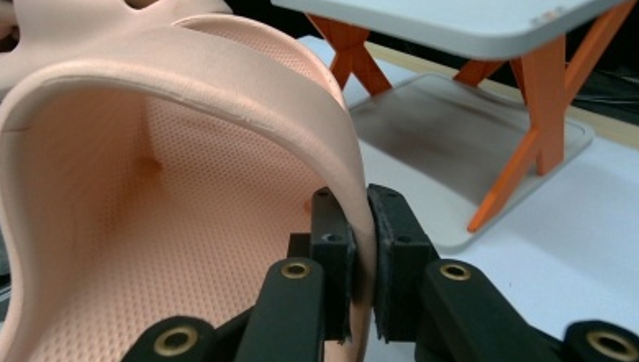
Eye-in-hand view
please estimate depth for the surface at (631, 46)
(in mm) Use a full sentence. Seen from the camera, the surface at (631, 46) lies at a depth of 1792 millimetres.
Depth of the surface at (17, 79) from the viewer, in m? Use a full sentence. Along the camera's viewing axis, the surface at (17, 79) is 0.247 metres out.
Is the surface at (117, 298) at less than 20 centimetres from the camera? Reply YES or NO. YES
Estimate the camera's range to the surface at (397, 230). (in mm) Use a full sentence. The distance from the camera to the surface at (397, 230) is 79 millimetres.
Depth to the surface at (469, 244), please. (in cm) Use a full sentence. The distance between the lens and the surface at (469, 244) is 29.5 centimetres.
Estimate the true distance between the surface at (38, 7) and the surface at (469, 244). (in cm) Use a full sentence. Measured in 3D, the distance from the surface at (38, 7) to the surface at (469, 244) is 36.7 centimetres.
